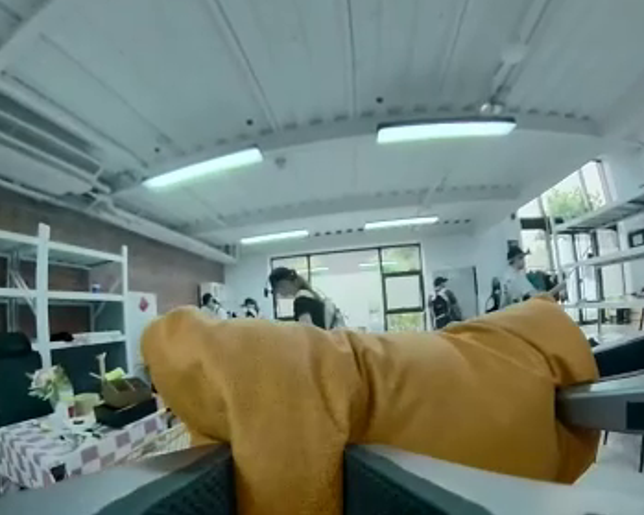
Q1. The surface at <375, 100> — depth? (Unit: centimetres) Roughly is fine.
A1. around 237 centimetres

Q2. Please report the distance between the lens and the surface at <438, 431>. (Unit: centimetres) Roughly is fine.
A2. around 10 centimetres

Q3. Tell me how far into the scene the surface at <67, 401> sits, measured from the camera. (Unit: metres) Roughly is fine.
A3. around 0.94 metres

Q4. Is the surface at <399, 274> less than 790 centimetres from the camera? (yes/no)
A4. yes

